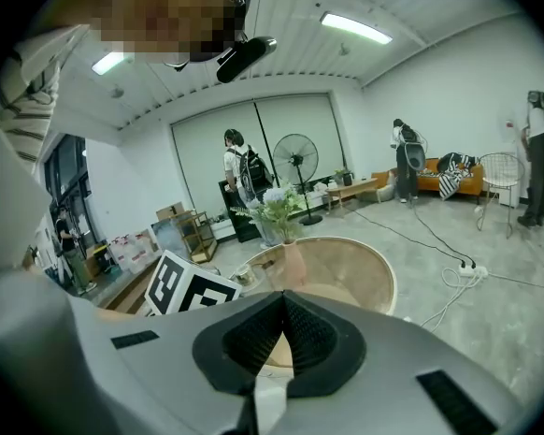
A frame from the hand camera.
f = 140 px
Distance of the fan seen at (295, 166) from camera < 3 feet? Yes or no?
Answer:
No.
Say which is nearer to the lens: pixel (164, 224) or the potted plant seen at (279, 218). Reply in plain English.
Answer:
It's the potted plant seen at (279, 218).
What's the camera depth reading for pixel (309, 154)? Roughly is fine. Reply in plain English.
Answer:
Looks like 6 feet.
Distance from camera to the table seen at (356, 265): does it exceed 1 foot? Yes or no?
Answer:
Yes.
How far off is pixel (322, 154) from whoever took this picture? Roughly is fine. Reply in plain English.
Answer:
Roughly 9 feet.
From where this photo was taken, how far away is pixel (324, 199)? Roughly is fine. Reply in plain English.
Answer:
9 feet from the camera.
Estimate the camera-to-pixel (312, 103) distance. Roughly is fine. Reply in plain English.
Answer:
That's 8 feet.
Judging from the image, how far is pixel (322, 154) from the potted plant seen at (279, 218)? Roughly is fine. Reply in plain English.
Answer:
About 10 feet.
